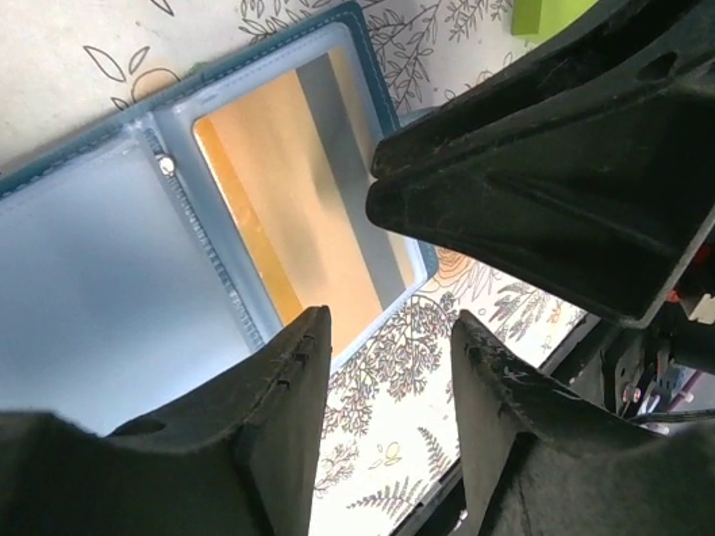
1. If the gripper's shell got scuffed by the lime-green card near (550, 3), which side, left or right in the camera's view, would the scuff least likely be on?
left
2. Would a robot that believes the orange credit card near (293, 188) is further right than the lime-green card near (550, 3) in this view be mistaken?
yes
